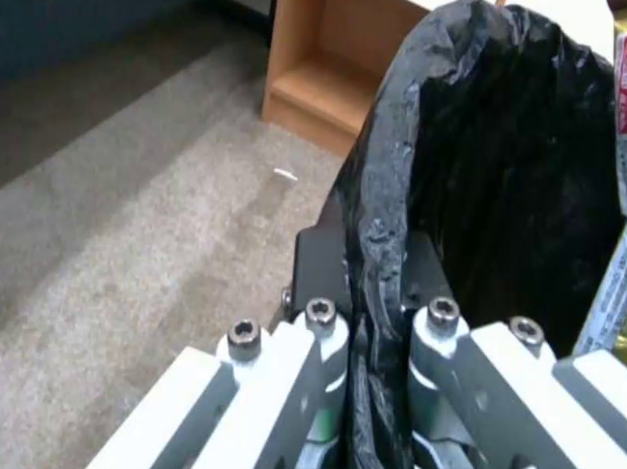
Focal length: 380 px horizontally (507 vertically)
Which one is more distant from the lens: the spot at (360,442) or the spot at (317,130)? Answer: the spot at (317,130)
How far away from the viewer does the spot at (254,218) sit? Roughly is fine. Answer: 644 mm
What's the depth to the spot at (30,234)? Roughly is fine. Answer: 517 mm
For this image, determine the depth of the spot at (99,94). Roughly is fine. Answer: 750 mm
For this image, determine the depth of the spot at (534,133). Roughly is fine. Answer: 182 mm
